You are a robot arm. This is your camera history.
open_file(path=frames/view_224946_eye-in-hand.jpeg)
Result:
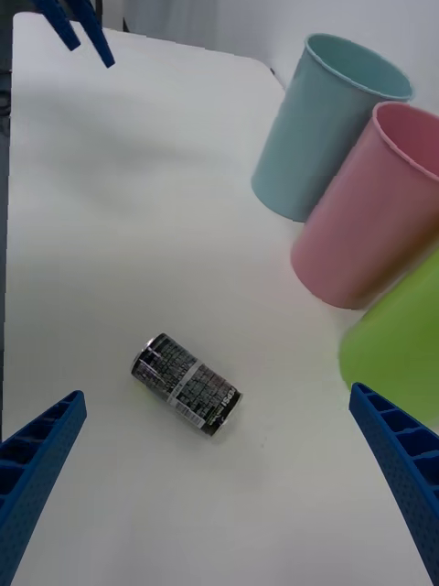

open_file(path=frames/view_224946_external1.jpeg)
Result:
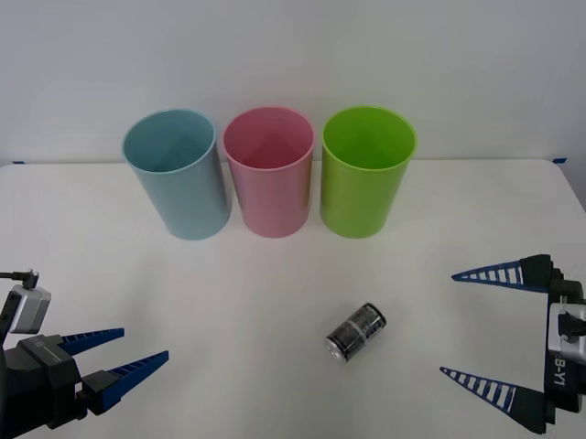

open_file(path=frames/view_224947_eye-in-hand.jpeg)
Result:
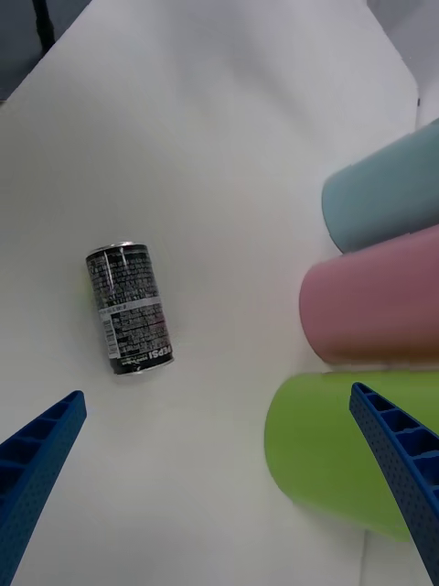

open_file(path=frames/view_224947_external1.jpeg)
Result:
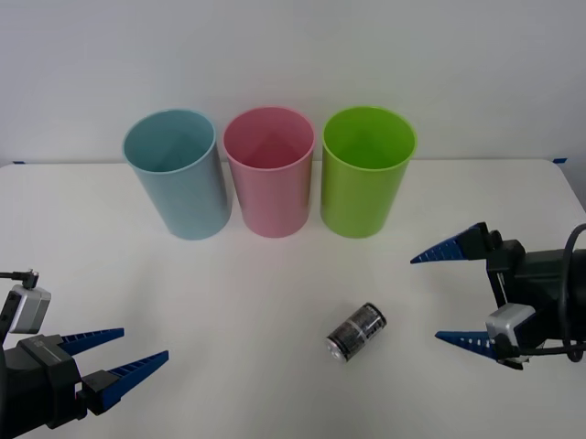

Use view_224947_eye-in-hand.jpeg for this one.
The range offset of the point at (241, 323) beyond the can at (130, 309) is 5.0 inches.
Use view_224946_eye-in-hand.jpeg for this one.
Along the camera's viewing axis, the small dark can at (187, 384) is 13.3 inches out.
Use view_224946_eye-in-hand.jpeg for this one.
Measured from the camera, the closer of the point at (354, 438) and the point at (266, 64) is the point at (354, 438).
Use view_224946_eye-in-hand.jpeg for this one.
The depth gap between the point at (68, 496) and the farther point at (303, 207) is 11.2 inches.
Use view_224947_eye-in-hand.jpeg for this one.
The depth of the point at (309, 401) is 14.9 inches.
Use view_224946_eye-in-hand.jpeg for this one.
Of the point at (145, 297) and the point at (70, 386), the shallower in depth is the point at (70, 386).
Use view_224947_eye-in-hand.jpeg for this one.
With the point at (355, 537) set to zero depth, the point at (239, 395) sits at -3.1 inches.
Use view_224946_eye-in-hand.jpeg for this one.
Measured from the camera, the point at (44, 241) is 17.3 inches away.
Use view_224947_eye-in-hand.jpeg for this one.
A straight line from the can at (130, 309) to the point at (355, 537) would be 17.4 inches long.
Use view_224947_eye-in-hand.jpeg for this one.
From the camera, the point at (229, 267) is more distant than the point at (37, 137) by 4.2 inches.
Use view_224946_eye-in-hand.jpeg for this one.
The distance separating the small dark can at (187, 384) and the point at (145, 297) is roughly 5.5 inches.
